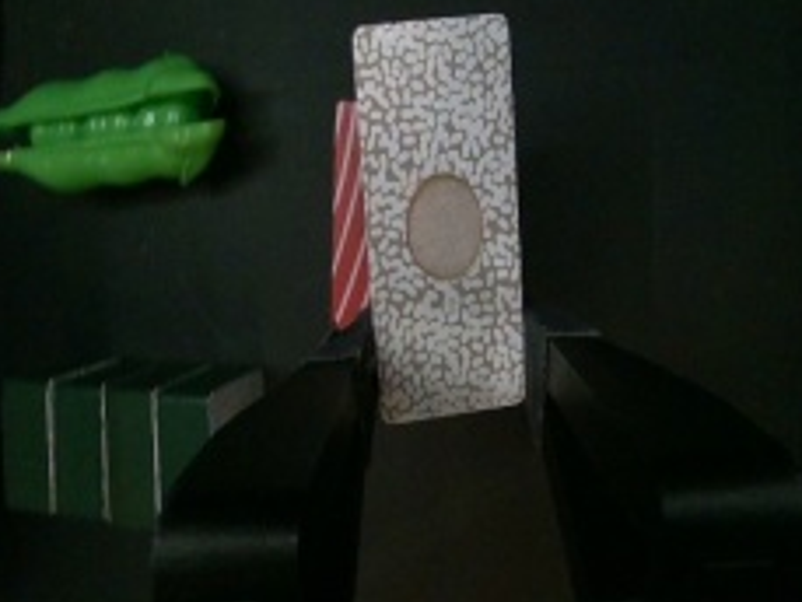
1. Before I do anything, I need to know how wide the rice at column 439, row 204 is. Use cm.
3.4 cm.
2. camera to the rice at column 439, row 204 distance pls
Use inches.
4.9 in.
